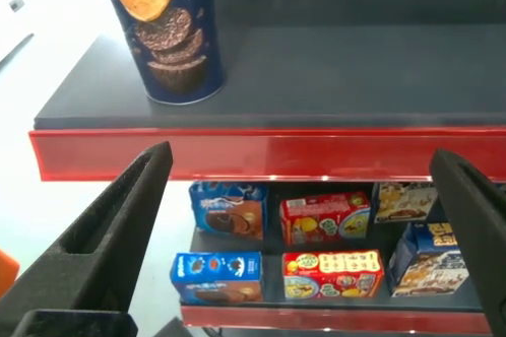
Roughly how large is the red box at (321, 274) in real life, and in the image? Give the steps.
Actual span: about 14.0 cm
Opposite edges: (284, 275), (383, 273)
Span in the image = sqrt((383 - 284)^2 + (275 - 273)^2) = 99 px
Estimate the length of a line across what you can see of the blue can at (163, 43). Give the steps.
Actual span: about 5.7 cm
Opposite edges: (130, 48), (216, 37)
Span in the image = sqrt((216 - 130)^2 + (48 - 37)^2) = 87 px
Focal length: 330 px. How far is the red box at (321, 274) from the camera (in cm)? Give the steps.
Depth = focal length * actual span / span in the image = 330 * 14.0 / 99 = 46.7 cm
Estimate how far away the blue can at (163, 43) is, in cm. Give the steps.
Depth = focal length * actual span / span in the image = 330 * 5.7 / 87 = 21.6 cm
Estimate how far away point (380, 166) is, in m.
0.249
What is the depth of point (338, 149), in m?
0.242
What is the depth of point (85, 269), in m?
0.074
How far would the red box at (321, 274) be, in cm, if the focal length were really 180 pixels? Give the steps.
Depth = focal length * actual span / span in the image = 180 * 14.0 / 99 = 25.5 cm
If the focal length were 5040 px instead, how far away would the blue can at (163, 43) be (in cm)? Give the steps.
Depth = focal length * actual span / span in the image = 5040 * 5.7 / 87 = 330.2 cm
